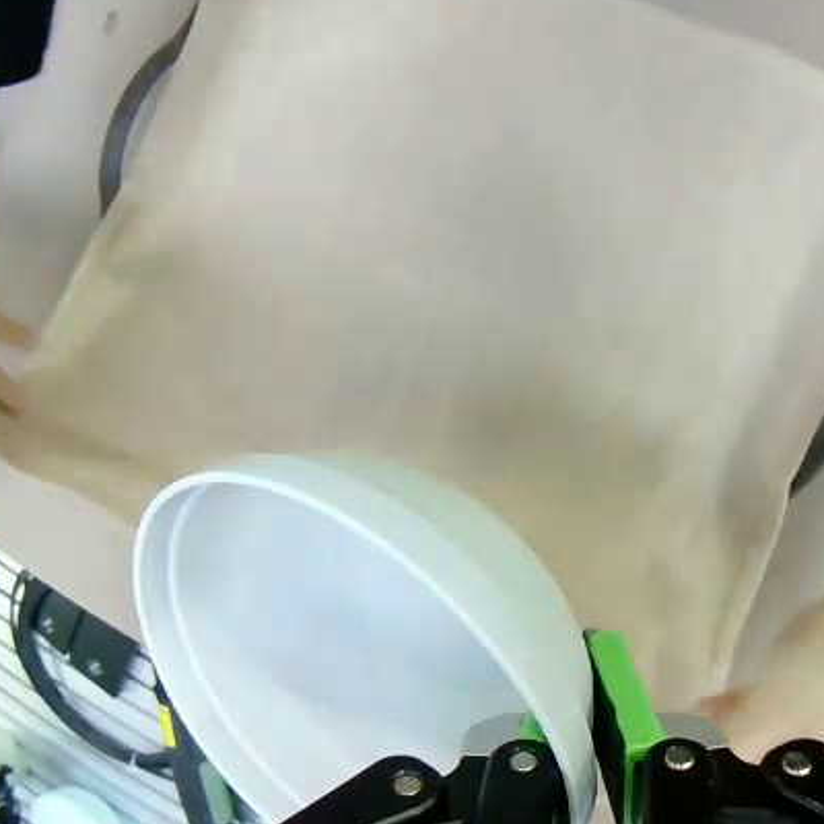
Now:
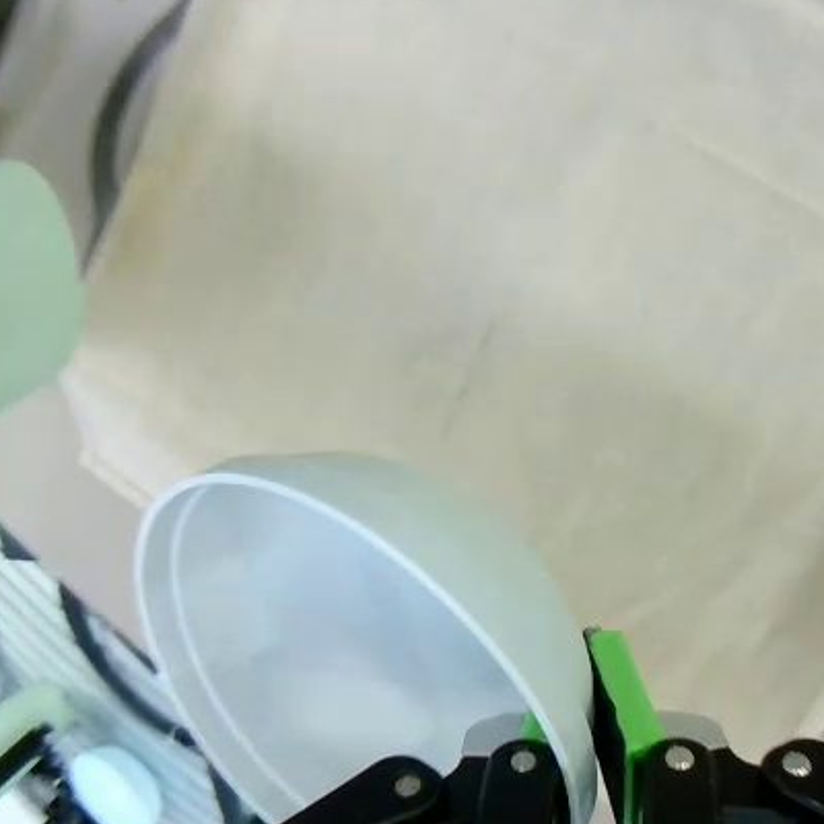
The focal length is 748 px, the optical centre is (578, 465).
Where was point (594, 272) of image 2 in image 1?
[532, 237]
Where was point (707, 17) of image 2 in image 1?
[608, 42]
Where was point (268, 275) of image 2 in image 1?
[258, 261]
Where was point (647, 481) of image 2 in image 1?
[587, 396]
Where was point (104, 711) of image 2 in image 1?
[59, 753]
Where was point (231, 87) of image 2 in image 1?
[222, 108]
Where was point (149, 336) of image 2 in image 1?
[145, 323]
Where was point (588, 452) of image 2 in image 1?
[537, 378]
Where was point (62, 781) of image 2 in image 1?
out of view
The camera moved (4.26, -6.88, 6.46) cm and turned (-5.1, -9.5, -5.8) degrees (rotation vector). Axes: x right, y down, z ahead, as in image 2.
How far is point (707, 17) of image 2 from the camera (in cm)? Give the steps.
In image 1: (608, 42)
Lens distortion: too large to triangulate
Depth by eye ≈ 23.5 cm
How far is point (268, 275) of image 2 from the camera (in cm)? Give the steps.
In image 1: (258, 261)
Lens distortion: too large to triangulate
Depth by eye ≈ 30.4 cm
